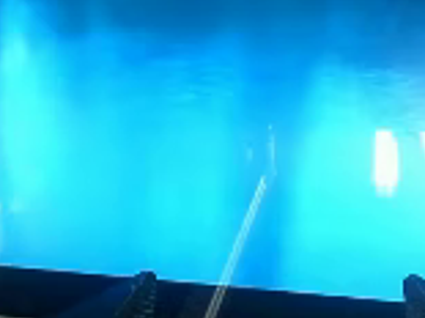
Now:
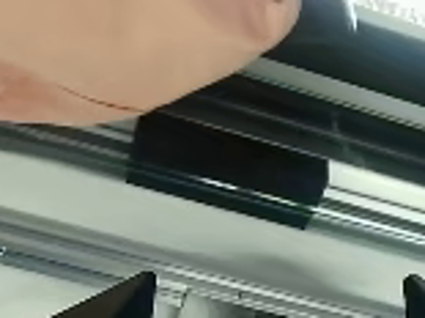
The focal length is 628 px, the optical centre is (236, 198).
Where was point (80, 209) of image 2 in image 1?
out of view
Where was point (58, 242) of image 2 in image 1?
out of view
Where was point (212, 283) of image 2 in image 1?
out of view
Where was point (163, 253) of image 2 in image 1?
out of view
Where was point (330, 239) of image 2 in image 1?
out of view
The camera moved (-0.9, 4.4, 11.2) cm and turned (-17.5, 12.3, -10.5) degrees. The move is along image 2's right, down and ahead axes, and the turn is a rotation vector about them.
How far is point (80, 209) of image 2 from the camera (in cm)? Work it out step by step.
In image 1: out of view, so can't triangulate
Depth by eye ≈ 35.7 cm
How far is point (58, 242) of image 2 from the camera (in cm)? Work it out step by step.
In image 1: out of view, so can't triangulate
Depth by eye ≈ 37.3 cm
